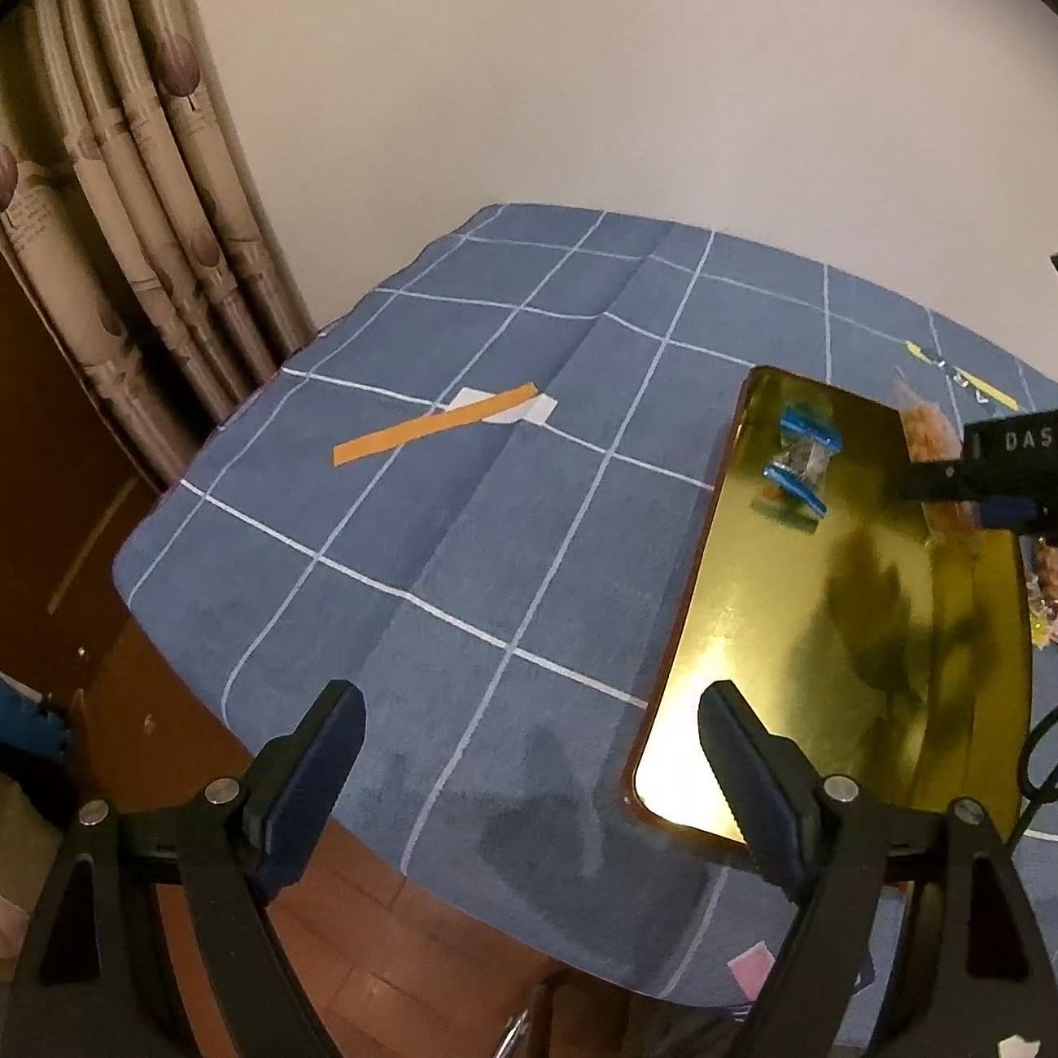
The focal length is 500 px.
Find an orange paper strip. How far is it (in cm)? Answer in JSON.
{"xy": [418, 427], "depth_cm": 32.9}
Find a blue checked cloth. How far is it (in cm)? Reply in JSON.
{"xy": [491, 578], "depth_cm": 25.8}
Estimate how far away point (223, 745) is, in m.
0.773
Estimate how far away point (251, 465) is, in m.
0.330
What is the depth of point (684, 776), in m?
0.199
